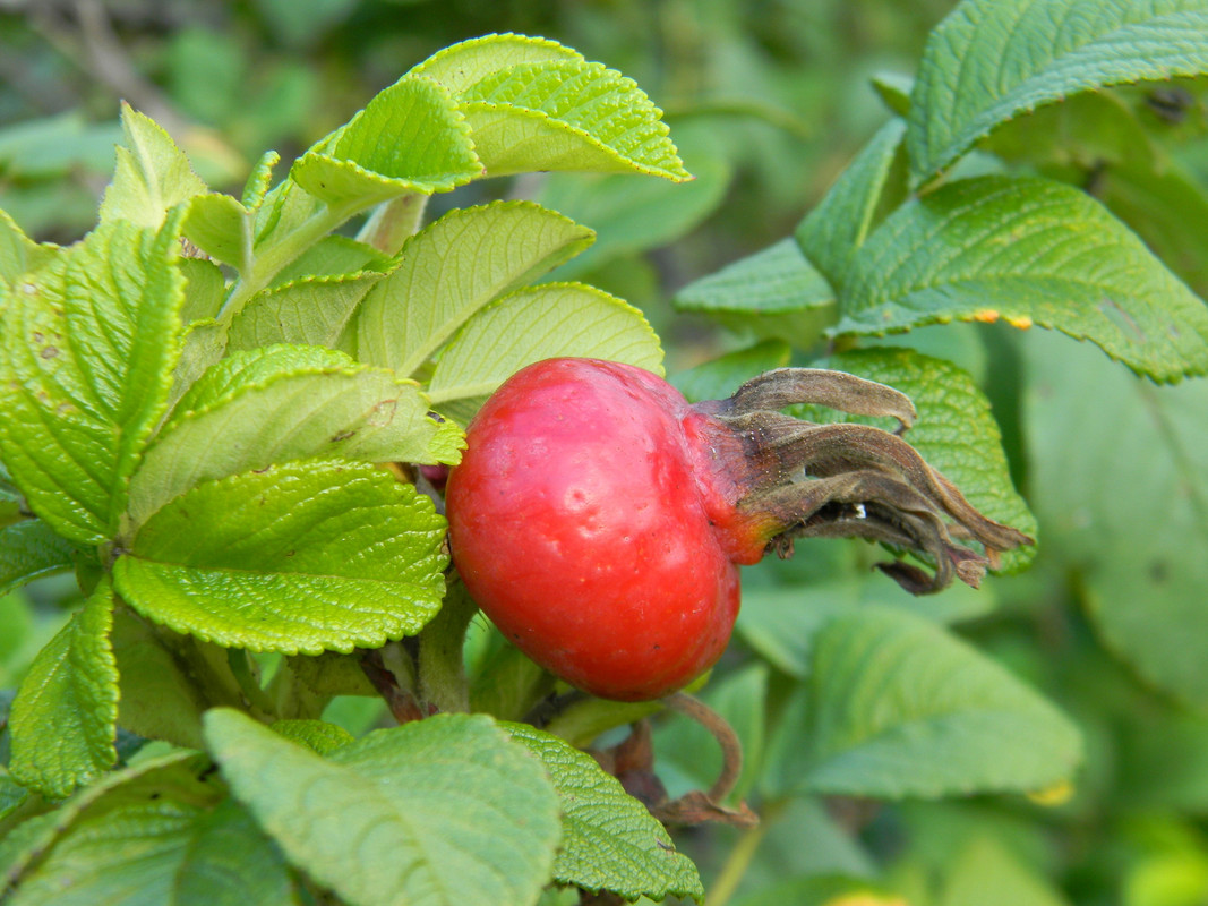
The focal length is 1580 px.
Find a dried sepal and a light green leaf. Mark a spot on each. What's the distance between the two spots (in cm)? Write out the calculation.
Dried sepal: pixel (853, 477), depth ≈ 13.0 cm
Light green leaf: pixel (290, 561), depth ≈ 12.0 cm
Gap across the image ≈ 4.5 cm
Depth gap = 13.0 − 12.0 = 1.0 cm
Total distance = √(gap across the image² + depth gap²) = √(4.5² + 1.0²) = 4.6 cm
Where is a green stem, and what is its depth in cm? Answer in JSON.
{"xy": [446, 652], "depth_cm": 13.3}
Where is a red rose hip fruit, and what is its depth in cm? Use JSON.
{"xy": [673, 509], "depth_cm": 12.5}
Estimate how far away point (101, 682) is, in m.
0.11
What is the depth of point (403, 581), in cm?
12.1
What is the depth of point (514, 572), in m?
0.12
